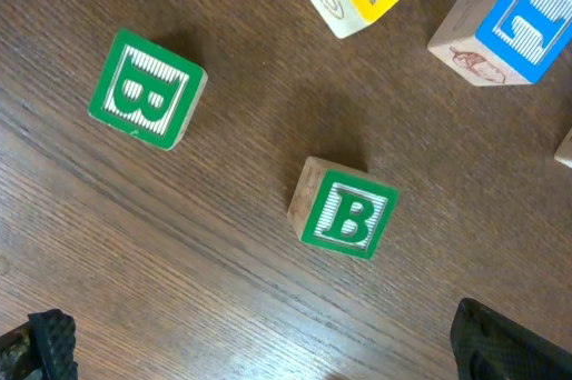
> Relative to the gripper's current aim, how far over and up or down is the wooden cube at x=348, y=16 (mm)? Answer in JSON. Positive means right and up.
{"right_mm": 35, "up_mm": 75}
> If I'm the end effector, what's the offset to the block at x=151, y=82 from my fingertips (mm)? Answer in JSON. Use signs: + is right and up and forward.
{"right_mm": -33, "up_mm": 55, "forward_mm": 54}
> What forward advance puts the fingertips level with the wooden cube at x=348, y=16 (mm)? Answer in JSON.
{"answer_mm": 72}
